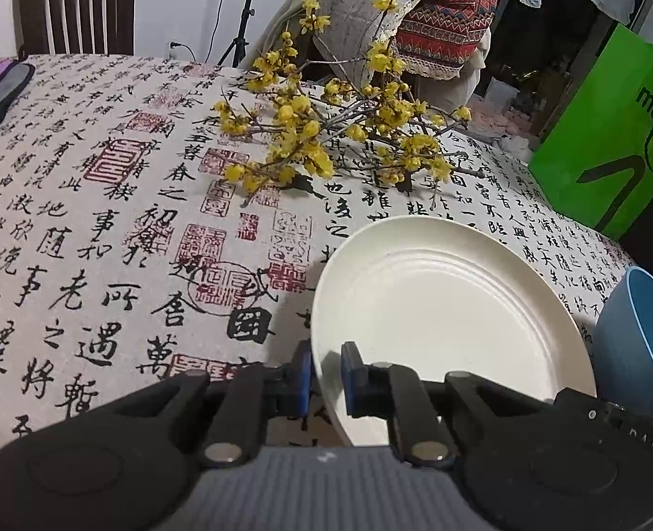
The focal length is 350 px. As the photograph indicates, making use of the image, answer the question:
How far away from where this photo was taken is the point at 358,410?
0.102m

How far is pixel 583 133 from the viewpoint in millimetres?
350

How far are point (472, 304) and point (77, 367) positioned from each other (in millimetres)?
240

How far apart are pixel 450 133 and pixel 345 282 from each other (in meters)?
0.346

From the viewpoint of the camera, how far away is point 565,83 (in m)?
2.858

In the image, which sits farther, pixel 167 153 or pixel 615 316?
pixel 167 153

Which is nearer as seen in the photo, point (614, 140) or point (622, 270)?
point (614, 140)

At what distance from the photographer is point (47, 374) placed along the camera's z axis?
129mm

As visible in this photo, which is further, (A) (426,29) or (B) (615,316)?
(A) (426,29)

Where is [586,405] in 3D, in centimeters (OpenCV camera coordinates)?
(15.5, 8.4, 15.7)

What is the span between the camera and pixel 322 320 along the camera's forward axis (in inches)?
6.56

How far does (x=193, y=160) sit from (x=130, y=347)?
15.9 centimetres

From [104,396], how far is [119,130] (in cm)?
23.3

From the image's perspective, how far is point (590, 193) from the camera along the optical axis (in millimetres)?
374

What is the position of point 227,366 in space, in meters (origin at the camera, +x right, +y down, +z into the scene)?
(-0.049, 0.050, 0.166)

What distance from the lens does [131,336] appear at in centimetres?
15.9

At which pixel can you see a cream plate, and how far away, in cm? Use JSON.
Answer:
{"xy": [446, 307], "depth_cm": 21.8}

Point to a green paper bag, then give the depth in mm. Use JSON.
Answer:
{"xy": [616, 137], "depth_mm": 304}

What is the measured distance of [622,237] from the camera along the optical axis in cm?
42.5
